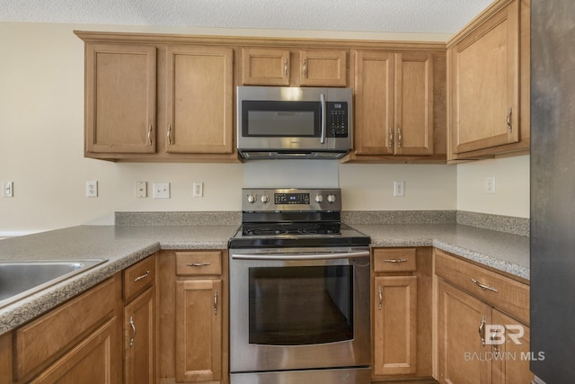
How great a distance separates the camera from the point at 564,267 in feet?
2.08

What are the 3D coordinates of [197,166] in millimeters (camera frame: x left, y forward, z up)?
(685, 2117, 191)

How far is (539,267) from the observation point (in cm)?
70

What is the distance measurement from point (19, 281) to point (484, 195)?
8.54 ft

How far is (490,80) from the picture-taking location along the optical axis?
1.50m

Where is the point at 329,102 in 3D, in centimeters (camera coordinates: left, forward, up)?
(-27, 179, 57)

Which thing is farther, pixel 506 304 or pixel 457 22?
pixel 457 22

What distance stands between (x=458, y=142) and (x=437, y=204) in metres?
0.63

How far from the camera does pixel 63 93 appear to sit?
2047mm

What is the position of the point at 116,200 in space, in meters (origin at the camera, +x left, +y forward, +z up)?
(1.28, 2.09, -0.06)

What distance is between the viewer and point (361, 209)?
219cm

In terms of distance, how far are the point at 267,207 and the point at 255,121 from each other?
2.04ft

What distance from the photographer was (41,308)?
0.76m

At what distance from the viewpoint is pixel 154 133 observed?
178 cm

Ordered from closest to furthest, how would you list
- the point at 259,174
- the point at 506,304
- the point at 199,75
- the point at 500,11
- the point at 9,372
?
1. the point at 9,372
2. the point at 506,304
3. the point at 500,11
4. the point at 199,75
5. the point at 259,174

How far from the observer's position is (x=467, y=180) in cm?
213

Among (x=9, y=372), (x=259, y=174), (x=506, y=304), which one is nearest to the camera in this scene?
(x=9, y=372)

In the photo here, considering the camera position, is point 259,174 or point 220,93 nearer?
point 220,93

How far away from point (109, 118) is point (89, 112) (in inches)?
4.4

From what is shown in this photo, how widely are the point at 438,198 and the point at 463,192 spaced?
18 centimetres

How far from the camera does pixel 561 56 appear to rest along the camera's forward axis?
65 cm

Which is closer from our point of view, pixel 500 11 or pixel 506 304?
pixel 506 304

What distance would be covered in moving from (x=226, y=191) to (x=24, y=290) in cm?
125
